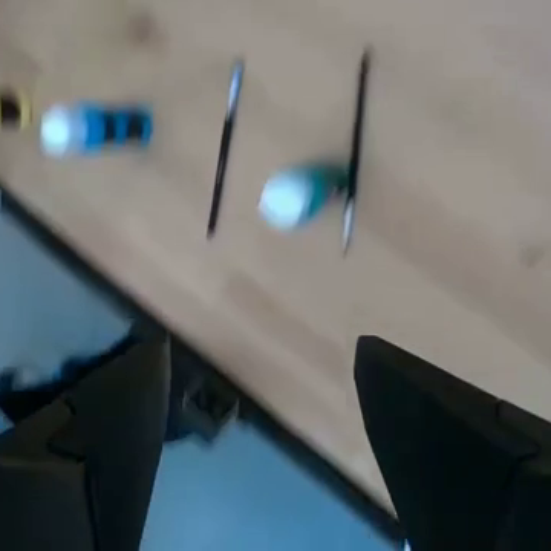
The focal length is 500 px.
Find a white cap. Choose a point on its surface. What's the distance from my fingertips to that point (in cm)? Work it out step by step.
Where the fingertips would meet: pixel (269, 356), depth ≈ 10.9 cm
White cap: pixel (286, 196), depth ≈ 28.9 cm
Ahead = object depth − fingertip depth = 28.9 − 10.9 = 18.0 cm
Right of the fingertips ≈ 2.8 cm
Down from the fingertips ≈ -6.2 cm
Straight-line distance = √(ahead² + right² + down²) = √(18.0² + 2.8² + (-6.2)²) = 19.2 cm
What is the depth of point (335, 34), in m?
0.34
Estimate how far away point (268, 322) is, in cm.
43.4
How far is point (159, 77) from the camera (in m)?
0.41
